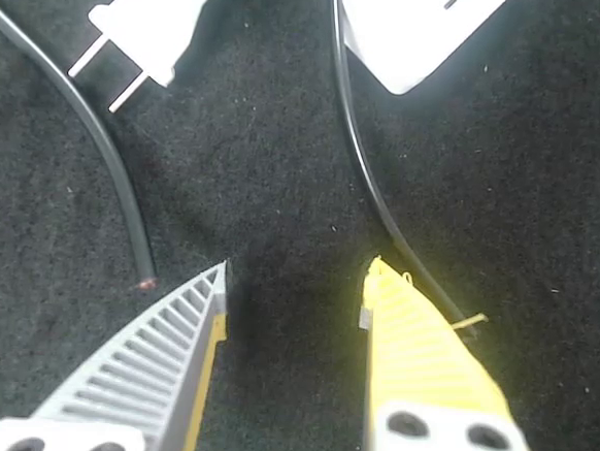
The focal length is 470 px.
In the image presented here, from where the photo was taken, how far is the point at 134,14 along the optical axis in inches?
4.23

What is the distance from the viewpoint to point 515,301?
138 millimetres

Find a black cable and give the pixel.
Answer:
[373,192]

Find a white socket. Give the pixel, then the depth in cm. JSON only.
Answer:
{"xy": [425, 17], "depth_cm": 12.2}

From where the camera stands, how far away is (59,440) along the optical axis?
0.213 feet

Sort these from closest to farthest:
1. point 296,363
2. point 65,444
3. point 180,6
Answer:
point 65,444, point 180,6, point 296,363

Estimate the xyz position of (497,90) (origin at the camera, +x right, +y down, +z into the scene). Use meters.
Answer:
(0.056, -0.038, 0.134)

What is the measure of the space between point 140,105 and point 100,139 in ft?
0.05

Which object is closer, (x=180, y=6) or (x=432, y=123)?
(x=180, y=6)

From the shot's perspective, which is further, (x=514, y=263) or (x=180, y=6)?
(x=514, y=263)

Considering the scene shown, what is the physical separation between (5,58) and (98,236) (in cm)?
5.4

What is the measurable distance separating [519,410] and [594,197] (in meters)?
0.06

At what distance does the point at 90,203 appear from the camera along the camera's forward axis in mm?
126

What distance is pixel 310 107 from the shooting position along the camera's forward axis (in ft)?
0.42

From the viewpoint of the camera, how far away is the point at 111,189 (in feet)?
0.42

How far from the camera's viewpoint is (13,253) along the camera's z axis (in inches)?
4.95

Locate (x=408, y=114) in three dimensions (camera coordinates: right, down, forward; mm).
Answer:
(31, -31, 133)

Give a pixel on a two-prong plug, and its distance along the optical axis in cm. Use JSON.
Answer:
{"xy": [152, 17], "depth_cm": 10.9}

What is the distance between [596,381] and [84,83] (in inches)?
6.59

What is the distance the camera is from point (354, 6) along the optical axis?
0.12 meters
